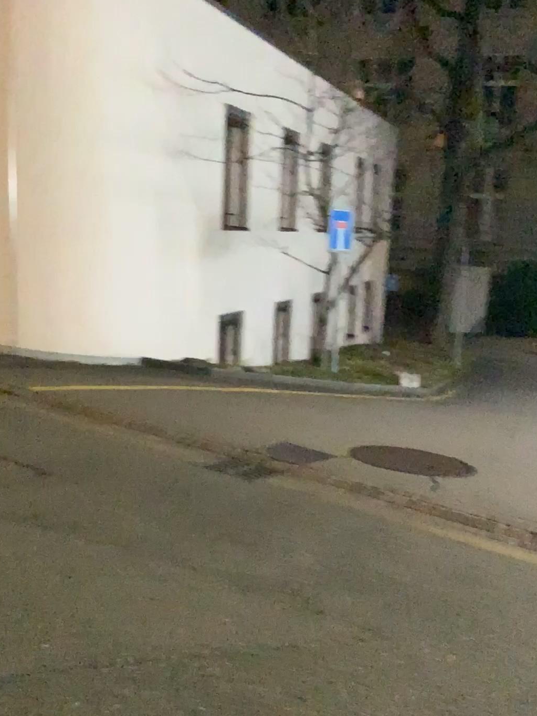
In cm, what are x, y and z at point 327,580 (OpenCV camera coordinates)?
(29, 109, 404)

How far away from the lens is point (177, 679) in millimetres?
3014

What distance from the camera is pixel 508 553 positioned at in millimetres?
4608

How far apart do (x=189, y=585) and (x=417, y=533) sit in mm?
1559

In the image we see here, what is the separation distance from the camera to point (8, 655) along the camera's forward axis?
307cm

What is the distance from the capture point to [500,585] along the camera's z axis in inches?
164

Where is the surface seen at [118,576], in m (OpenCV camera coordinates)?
(-0.70, 1.03, 3.88)

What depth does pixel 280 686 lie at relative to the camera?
3.02 metres

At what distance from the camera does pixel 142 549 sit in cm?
424

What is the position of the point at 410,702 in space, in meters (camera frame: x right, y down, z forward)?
(0.51, 1.26, 2.99)

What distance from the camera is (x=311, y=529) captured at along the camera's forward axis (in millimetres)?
4758

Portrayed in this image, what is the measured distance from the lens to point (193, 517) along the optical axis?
4.78 m

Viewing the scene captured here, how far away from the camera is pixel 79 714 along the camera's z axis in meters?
2.74
